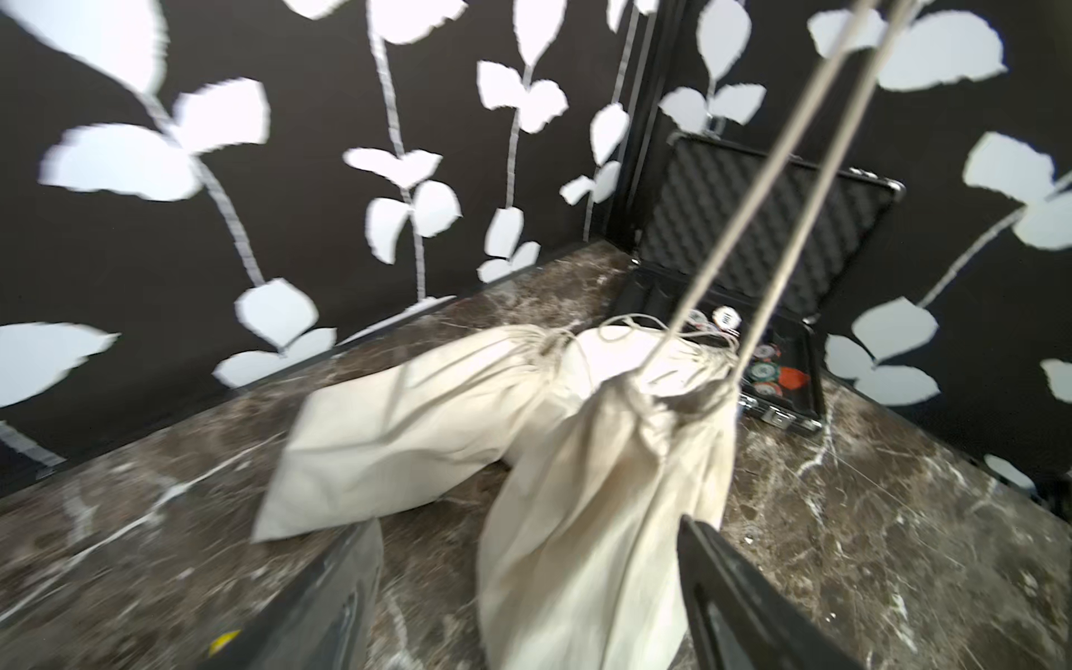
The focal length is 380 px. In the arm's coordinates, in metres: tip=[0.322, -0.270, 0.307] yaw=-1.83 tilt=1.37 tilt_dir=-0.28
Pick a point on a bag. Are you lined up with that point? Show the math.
Bag: at (392, 434)
Where the gripper would land if lowered vertically: below the image
Error right in the image: about -0.106 m
Error up in the image: about 0.164 m
Image right, in the arm's axes = (cos(yaw), sin(yaw)) = (cos(-1.83), sin(-1.83)) = (-0.256, -0.967)
Image up, in the arm's axes = (-sin(yaw), cos(yaw)) = (0.967, -0.256)
Move = error right * image right + error up * image up = -0.106 * (-0.256, -0.967) + 0.164 * (0.967, -0.256) = (0.186, 0.061) m
Goal = tip + move = (0.322, -0.270) + (0.186, 0.061) = (0.508, -0.209) m
Length of the move = sqrt(0.186^2 + 0.061^2) = 0.196 m
Lined up (within 0.02 m)? 0.196 >= 0.02, so no
